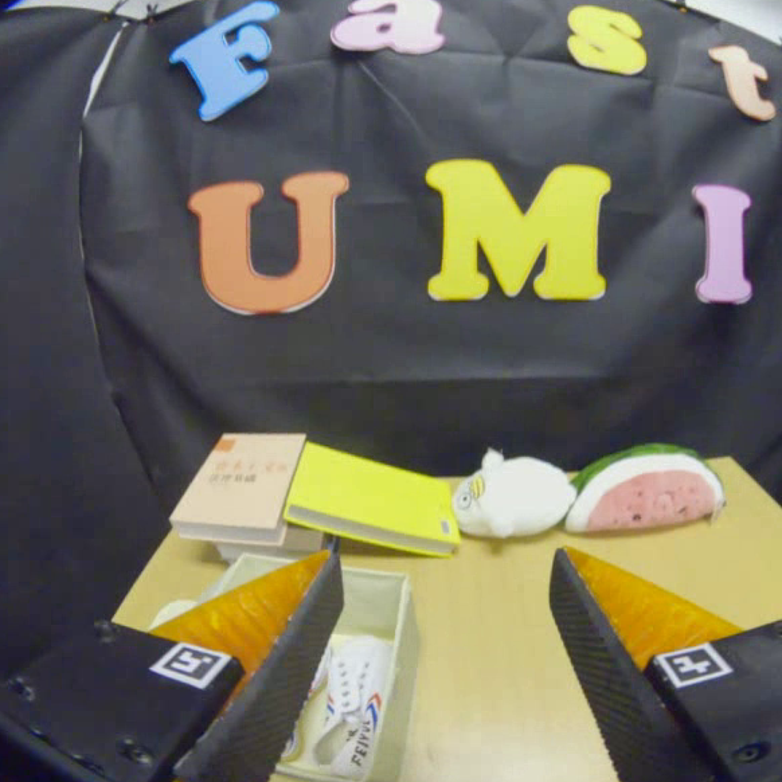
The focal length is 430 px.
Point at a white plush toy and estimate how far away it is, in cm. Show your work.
Location: (515, 495)
Edge pixels: (456, 488), (567, 510)
Span in pixels = sqrt((567 - 456)^2 + (510 - 488)^2) = 113 px
Actual span: about 17.5 cm
Depth = focal length * actual span / span in pixels = 430 * 17.5 / 113 = 66.6 cm
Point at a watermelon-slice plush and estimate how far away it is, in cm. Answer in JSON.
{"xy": [646, 488], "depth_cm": 60.6}
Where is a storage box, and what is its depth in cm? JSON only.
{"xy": [398, 660], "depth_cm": 28.8}
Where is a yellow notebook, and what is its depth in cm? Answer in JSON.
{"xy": [375, 500], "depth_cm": 60.1}
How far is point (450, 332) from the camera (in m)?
0.789
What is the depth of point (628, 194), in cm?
72.2
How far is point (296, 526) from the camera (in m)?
0.528
